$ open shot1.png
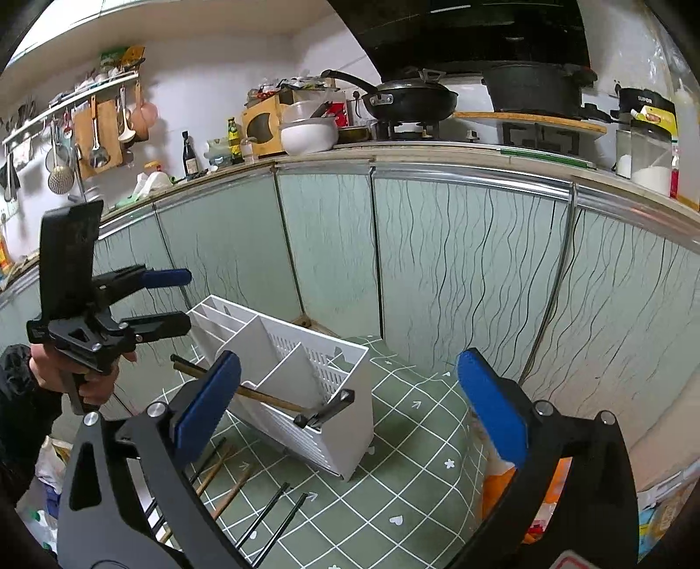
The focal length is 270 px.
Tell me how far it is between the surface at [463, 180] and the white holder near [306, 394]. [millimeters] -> ~449mm.
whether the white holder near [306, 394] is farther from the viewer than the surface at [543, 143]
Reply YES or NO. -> NO.
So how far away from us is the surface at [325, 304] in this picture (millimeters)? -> ~1034mm.
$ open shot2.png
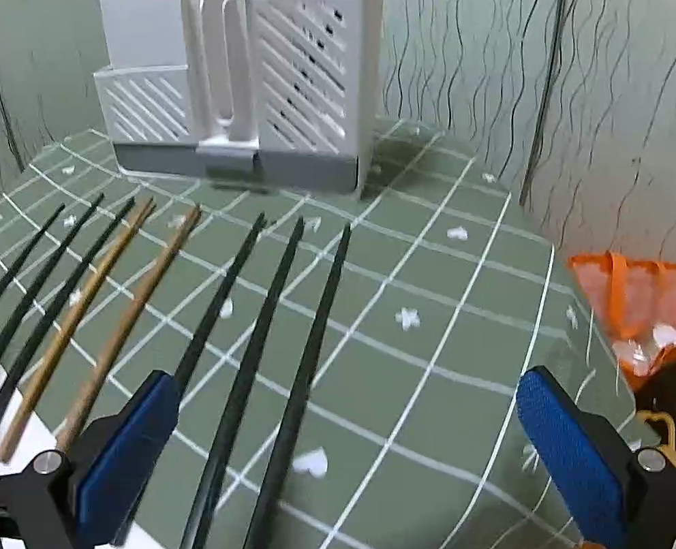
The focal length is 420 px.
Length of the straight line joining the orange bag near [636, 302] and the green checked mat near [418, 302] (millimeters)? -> ~502mm.
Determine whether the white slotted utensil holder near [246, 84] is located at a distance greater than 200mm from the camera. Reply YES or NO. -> YES.
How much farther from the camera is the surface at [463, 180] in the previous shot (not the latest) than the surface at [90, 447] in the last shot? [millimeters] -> 378mm.
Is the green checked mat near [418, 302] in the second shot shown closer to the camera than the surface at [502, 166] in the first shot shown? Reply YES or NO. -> YES.
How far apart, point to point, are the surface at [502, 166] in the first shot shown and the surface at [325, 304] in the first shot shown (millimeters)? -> ~798mm.
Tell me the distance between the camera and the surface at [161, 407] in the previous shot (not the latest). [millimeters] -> ~64mm.
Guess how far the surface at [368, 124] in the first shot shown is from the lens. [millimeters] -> ~946mm.
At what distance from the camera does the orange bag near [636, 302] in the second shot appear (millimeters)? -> ~531mm.
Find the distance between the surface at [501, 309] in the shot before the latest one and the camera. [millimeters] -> ~497mm.
